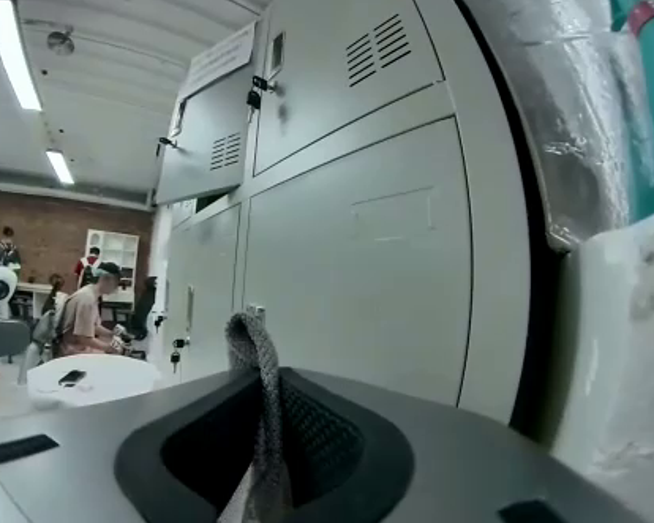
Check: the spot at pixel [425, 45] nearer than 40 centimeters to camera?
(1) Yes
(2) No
1
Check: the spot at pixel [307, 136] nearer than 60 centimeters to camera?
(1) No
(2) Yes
2
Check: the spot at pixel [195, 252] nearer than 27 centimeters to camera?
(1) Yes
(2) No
2
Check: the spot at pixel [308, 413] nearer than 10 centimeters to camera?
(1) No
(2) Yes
2
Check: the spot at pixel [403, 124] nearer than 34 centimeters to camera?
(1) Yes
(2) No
1
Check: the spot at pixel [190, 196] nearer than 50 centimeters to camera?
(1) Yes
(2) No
1
